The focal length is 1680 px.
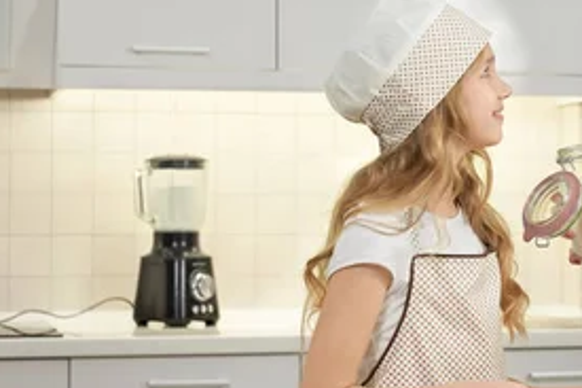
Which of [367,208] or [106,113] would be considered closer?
[367,208]

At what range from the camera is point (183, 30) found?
372cm

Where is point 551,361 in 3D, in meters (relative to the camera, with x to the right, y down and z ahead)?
(0.56, 0.36, 3.62)

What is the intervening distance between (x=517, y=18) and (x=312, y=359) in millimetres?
2074

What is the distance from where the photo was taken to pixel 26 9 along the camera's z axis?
372 cm

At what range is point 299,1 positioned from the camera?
376 cm

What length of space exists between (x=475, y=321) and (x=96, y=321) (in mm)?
1992

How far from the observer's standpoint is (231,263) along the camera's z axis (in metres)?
4.08

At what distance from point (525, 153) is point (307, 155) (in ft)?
1.80

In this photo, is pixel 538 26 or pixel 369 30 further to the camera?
pixel 538 26

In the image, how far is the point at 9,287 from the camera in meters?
3.99

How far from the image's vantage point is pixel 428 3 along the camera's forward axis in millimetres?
2064

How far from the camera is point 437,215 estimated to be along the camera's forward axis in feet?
6.86

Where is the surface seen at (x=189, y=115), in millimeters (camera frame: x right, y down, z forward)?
(-244, -189, 4049)

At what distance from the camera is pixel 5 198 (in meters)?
3.99

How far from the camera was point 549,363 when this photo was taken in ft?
11.9

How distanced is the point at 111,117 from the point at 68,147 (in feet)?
0.40

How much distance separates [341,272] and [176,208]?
185 cm

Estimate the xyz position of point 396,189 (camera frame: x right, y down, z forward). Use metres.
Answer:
(0.13, -0.01, 2.07)

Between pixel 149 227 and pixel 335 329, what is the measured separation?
2133mm
